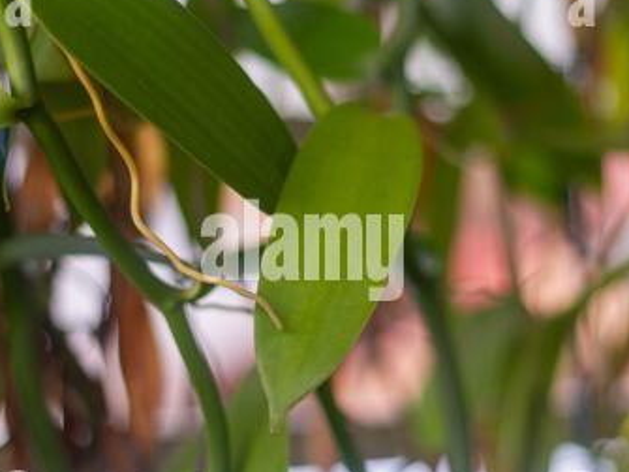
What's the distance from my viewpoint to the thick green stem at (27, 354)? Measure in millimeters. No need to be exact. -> 830 millimeters.
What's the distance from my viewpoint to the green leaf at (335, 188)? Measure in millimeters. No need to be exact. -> 659 millimeters.
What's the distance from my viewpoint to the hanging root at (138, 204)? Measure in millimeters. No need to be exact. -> 675 millimeters.
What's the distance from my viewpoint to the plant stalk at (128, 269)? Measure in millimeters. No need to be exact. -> 679 millimeters.
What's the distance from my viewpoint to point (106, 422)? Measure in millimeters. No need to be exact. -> 1019 millimeters.
